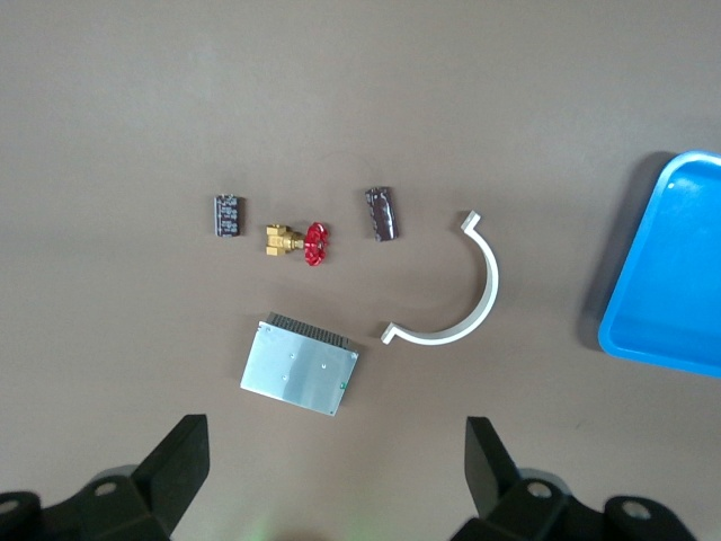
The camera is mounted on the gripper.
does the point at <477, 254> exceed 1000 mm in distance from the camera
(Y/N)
N
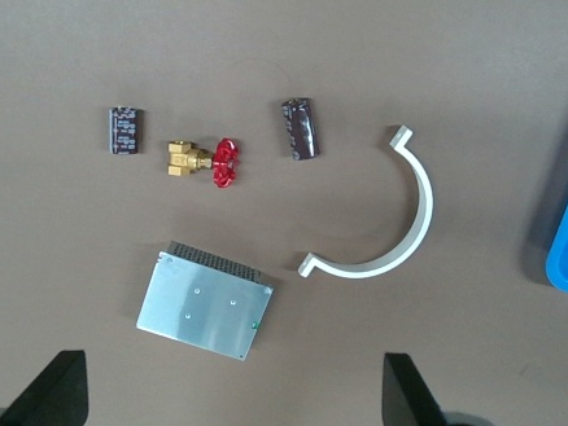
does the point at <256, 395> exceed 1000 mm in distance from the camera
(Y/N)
N
